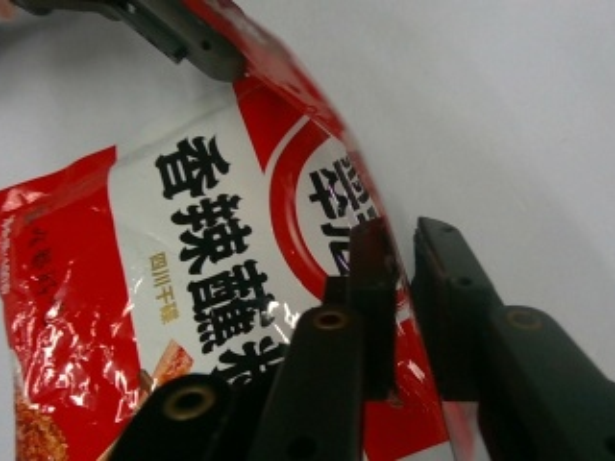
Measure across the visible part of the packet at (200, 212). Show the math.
Physical size ≈ 14.4 cm
Endpoints: (15, 380), (323, 102)
Size in pixels = sqrt((323 - 15)^2 + (380 - 102)^2) = 415 px
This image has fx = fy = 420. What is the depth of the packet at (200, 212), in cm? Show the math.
Distance from the camera = focal length * physical size / size in pixels = 420 * 14.4 / 415 = 14.6 cm
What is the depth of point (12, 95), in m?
0.21
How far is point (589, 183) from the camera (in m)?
0.13
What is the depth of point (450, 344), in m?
0.08
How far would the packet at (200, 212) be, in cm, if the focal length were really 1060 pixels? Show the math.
Distance from the camera = focal length * physical size / size in pixels = 1060 * 14.4 / 415 = 36.8 cm
